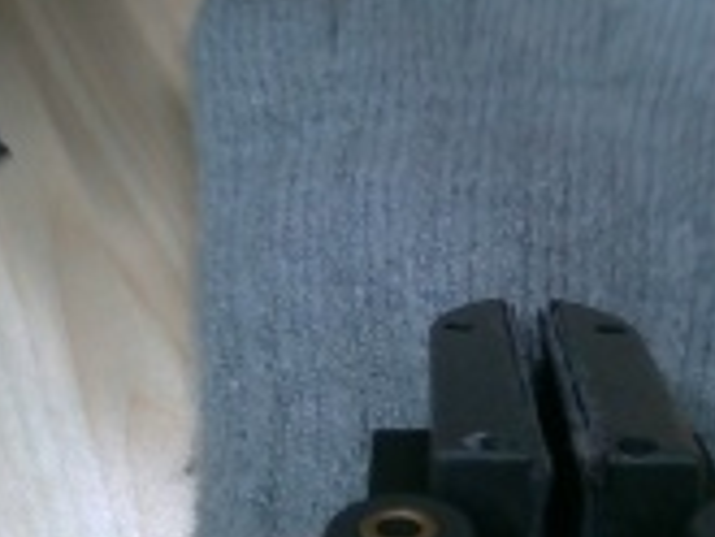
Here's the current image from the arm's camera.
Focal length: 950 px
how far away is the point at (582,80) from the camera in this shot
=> 13.9 centimetres, roughly.
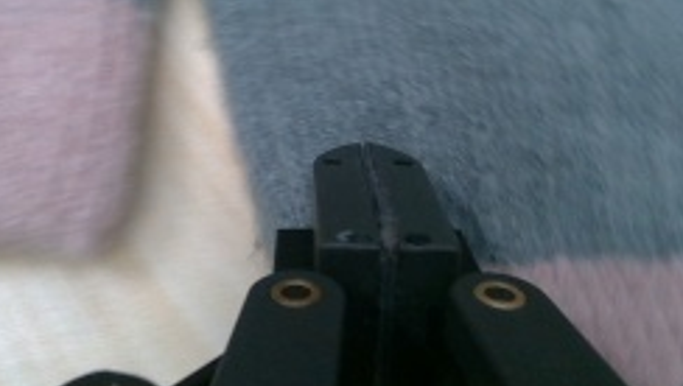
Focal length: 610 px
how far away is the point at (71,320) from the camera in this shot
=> 13.5 centimetres, roughly.
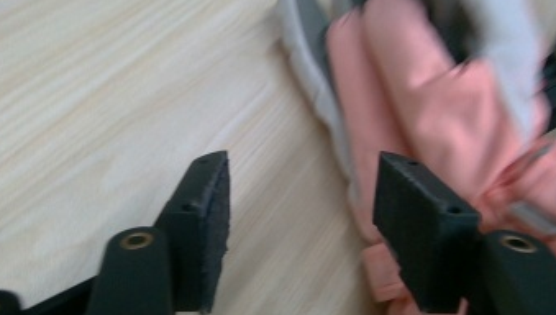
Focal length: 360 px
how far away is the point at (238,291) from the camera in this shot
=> 14.9 centimetres, roughly.
